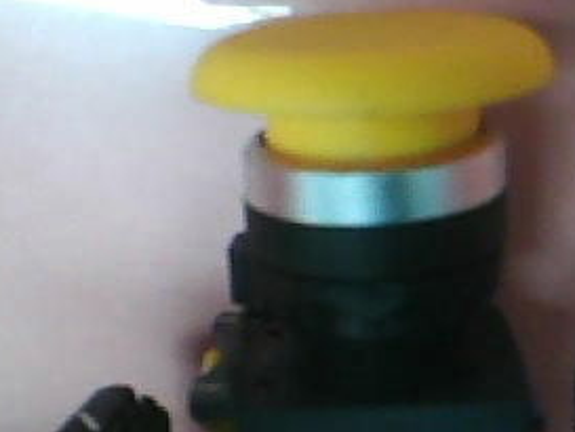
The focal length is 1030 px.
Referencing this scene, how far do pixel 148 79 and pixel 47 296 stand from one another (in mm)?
34

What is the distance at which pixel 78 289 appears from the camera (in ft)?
0.482

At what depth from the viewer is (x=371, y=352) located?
0.355 feet

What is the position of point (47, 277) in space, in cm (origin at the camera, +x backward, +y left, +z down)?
(-14.7, 3.3, 0.8)

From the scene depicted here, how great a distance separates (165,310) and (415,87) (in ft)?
0.211

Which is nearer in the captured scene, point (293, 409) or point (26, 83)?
point (293, 409)

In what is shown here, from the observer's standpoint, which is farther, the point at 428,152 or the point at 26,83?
the point at 26,83

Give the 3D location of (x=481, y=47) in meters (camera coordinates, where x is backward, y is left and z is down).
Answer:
(-0.099, -0.019, -0.016)

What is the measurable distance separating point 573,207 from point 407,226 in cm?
4.8

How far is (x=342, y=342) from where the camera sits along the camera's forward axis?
0.355 ft

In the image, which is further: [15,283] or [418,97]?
[15,283]

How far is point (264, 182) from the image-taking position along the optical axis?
0.104m

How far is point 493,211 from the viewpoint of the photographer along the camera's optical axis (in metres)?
0.107

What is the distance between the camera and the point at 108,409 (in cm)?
10.6

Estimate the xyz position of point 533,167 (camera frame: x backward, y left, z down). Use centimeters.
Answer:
(-13.9, -3.3, -0.7)

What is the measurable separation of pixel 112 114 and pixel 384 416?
0.058 m

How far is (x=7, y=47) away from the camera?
13.9 centimetres

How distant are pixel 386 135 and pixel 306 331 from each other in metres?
0.024

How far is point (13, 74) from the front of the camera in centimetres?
14.0

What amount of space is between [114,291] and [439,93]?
0.067 m

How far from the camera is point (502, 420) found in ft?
0.357
